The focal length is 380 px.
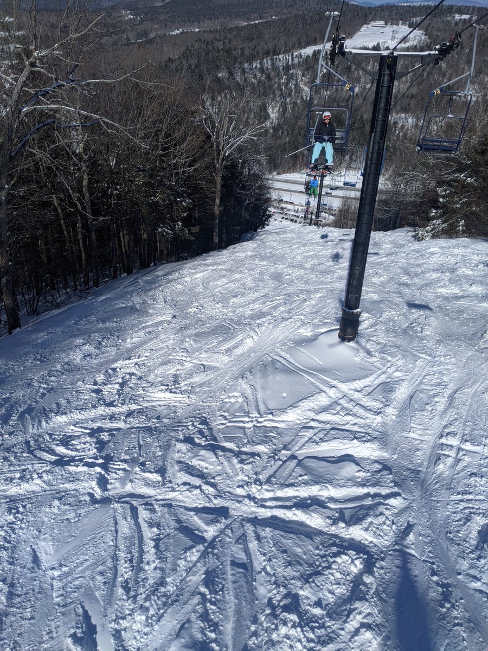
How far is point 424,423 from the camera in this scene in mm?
5277

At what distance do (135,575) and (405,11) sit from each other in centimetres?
2779

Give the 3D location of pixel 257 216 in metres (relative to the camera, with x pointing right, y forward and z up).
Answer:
(0.92, 26.55, 7.59)

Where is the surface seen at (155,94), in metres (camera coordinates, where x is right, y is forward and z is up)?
(-3.77, 16.23, 9.83)

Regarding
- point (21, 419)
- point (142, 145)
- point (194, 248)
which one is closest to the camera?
point (21, 419)

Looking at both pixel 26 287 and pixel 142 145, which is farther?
pixel 26 287

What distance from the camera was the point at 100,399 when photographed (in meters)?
5.89

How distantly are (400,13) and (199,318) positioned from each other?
2362 centimetres

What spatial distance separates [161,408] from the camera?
572 cm

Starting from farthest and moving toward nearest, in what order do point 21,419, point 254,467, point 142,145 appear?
point 142,145 > point 21,419 > point 254,467

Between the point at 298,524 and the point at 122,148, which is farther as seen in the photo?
the point at 122,148

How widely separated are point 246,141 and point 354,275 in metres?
16.9

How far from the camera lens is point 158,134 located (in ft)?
56.4

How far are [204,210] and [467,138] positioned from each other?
15056mm

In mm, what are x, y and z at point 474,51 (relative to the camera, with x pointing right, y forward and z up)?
(5308, 8789, 6294)

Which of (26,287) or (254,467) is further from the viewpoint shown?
(26,287)

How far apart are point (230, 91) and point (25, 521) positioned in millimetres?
26157

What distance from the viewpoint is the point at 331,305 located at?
29.4 ft

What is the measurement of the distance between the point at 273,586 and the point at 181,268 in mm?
10640

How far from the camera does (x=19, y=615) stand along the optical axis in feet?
10.4

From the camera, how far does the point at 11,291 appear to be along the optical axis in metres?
10.4

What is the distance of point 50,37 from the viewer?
1155 cm

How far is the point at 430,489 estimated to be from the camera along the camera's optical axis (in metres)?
4.27
